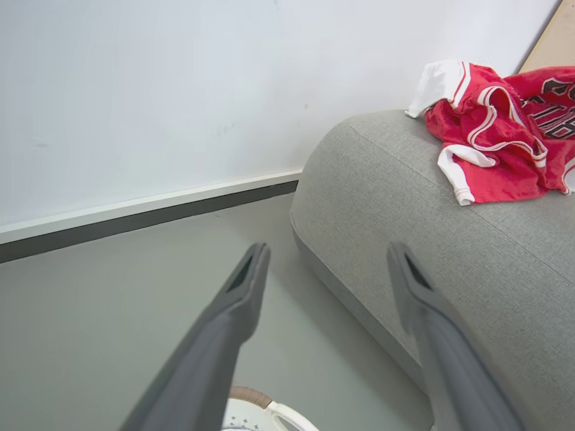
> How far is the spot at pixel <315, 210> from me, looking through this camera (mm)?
approximately 495 mm
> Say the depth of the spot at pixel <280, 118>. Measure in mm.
approximately 669 mm
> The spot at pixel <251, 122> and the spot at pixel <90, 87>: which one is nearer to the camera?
the spot at pixel <90, 87>
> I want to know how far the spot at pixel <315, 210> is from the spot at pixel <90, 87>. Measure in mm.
approximately 368 mm
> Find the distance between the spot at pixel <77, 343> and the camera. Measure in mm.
approximately 432 mm
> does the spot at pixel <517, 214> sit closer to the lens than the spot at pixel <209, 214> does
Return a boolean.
true
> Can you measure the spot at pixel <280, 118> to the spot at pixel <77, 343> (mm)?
approximately 545 mm
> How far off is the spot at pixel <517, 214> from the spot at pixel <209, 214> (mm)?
approximately 597 mm
